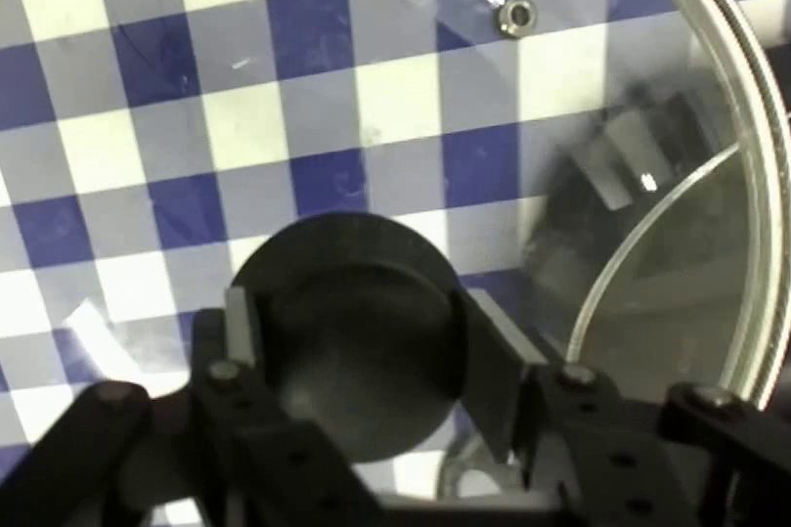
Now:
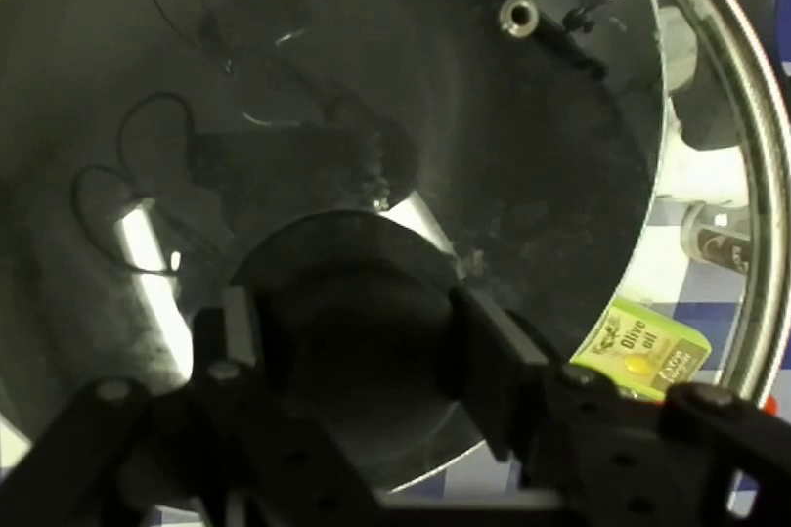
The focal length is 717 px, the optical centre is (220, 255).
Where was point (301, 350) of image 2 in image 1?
moved
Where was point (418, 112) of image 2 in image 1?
out of view
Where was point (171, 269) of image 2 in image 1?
hidden
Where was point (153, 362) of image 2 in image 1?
hidden
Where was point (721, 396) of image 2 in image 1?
on the gripper
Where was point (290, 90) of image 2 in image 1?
out of view
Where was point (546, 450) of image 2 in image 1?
on the gripper
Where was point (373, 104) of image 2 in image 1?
out of view
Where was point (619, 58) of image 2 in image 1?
out of view
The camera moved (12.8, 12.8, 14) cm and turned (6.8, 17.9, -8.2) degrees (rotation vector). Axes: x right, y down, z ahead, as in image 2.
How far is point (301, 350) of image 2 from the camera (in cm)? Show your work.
Match in image 1: it moved, so can't triangulate
Depth ≈ 15.1 cm
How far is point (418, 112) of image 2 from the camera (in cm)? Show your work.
Match in image 1: out of view, so can't triangulate
Depth ≈ 19.5 cm
